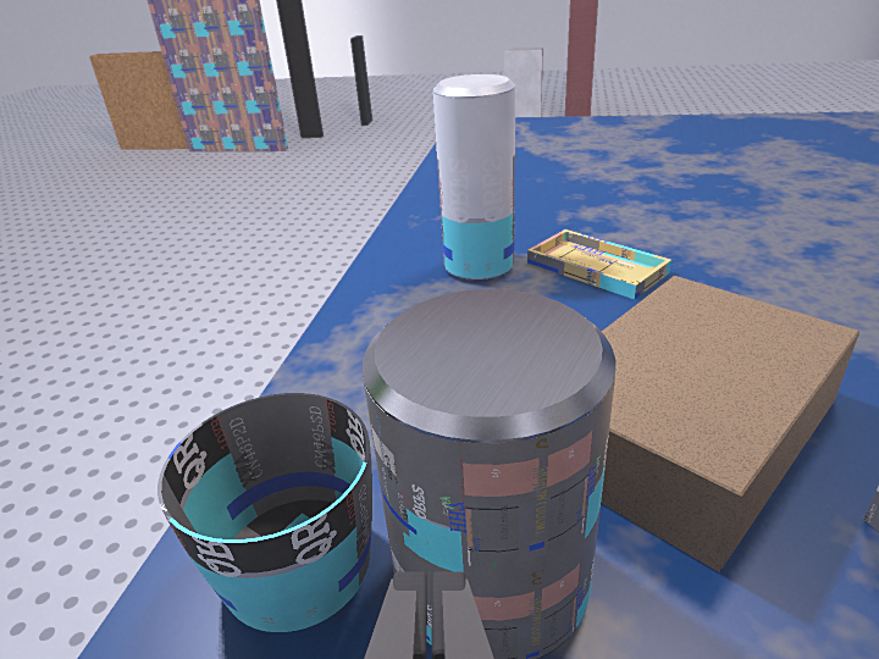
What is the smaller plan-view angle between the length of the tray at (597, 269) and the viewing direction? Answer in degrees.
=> 43
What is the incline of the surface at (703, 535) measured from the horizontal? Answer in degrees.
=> 90
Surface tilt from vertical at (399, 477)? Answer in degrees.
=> 0
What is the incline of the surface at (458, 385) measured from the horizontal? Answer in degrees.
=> 0
